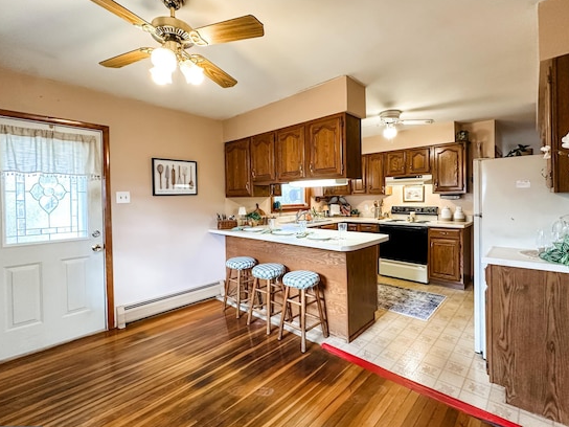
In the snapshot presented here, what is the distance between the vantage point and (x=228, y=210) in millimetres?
4057

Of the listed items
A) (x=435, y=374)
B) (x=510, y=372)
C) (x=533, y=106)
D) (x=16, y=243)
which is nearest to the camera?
(x=510, y=372)

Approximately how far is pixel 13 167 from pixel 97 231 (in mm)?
849

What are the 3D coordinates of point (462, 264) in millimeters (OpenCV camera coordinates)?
(2462, 688, 3745)

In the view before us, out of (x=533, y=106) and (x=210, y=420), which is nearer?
(x=210, y=420)

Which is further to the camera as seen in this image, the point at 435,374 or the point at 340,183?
the point at 340,183

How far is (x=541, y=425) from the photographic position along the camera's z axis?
156 cm

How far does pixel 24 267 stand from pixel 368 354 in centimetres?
307

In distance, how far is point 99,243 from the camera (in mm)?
2944

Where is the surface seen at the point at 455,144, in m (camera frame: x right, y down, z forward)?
(2.53, -1.02, 3.95)

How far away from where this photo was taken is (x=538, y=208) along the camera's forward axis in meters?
1.97

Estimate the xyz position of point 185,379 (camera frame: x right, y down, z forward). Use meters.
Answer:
(-0.73, 1.22, 2.15)

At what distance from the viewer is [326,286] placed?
269 centimetres

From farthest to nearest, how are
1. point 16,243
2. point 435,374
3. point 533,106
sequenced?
point 533,106 > point 16,243 > point 435,374

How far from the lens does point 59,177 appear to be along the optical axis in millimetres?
2691

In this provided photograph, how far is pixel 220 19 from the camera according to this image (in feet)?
5.54

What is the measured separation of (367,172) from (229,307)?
10.9ft

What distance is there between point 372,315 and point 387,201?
2.85 m

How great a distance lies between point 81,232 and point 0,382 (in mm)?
1239

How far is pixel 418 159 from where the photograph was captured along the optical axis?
14.2 feet

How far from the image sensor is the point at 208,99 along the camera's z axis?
10.1ft

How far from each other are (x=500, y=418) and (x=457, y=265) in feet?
8.19

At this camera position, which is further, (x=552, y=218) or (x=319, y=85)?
(x=319, y=85)
